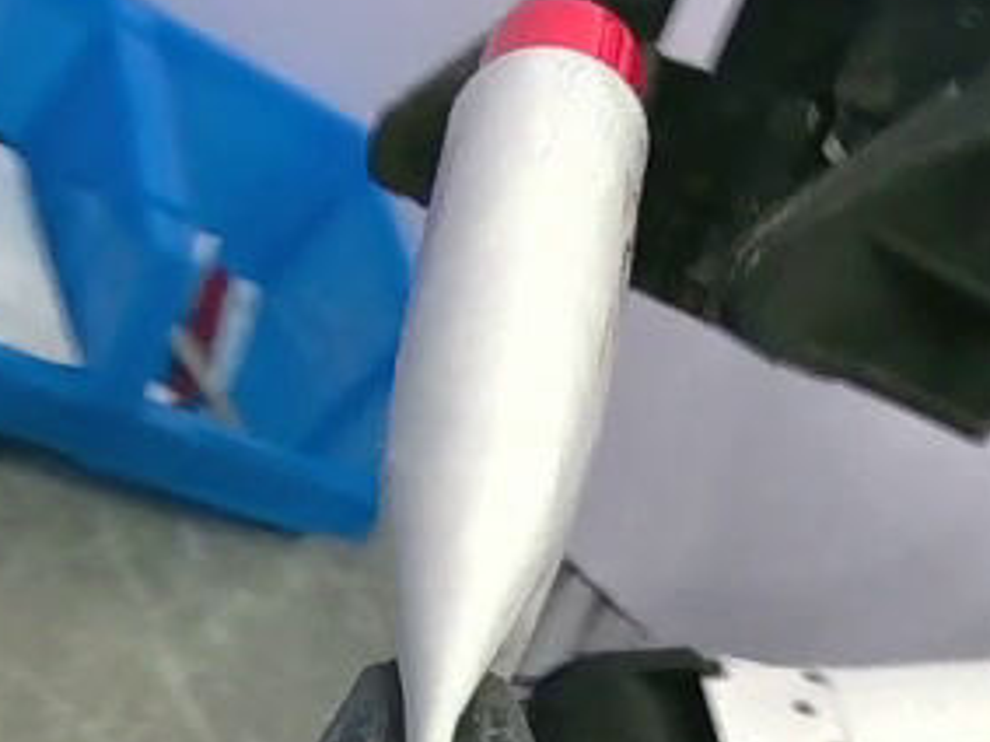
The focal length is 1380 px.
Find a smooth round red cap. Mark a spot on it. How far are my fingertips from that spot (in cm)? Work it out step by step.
Where the fingertips would meet: at (448, 704), depth ≈ 14.9 cm
Smooth round red cap: at (557, 22), depth ≈ 21.1 cm
Forward = object depth - fingertip depth = 21.1 - 14.9 = 6.2 cm
Right of the fingertips ≈ 1.4 cm
Down from the fingertips ≈ -9.8 cm
Straight-line distance = √(forward² + right² + down²) = √(6.2² + 1.4² + (-9.8)²) = 11.7 cm
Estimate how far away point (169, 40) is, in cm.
68.0
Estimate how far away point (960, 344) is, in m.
0.250
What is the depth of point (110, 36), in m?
0.642
